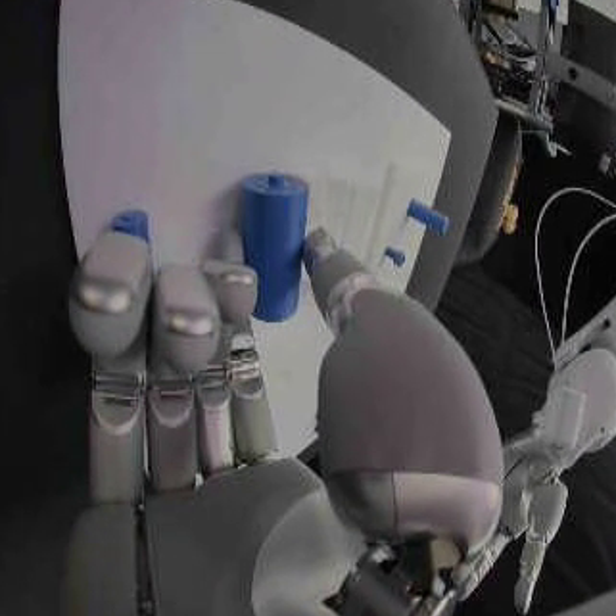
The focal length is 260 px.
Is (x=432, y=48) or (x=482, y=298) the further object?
(x=482, y=298)

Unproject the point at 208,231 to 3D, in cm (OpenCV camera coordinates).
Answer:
(-4.8, -3.0, 11.6)

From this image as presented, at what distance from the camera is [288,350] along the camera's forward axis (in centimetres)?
20.7

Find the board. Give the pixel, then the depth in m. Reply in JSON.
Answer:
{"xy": [189, 81], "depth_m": 0.080}

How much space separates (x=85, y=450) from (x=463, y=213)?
681 millimetres

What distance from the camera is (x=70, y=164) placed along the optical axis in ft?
0.200

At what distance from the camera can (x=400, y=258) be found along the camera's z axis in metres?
0.246

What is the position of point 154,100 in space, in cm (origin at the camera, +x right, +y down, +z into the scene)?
(-5.6, -6.4, 7.4)

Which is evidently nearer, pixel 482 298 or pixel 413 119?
pixel 413 119

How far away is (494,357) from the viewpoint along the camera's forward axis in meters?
1.420

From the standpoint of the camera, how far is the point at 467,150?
0.371m

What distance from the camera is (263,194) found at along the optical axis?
0.350ft

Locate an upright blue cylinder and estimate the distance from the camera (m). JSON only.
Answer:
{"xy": [275, 235], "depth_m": 0.115}

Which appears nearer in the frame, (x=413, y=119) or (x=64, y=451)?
(x=64, y=451)

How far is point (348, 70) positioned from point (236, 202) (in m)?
0.097

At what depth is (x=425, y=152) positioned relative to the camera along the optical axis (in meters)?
0.244

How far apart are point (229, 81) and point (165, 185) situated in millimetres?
46

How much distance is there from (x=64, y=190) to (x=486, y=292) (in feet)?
8.772

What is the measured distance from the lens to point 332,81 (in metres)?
0.128
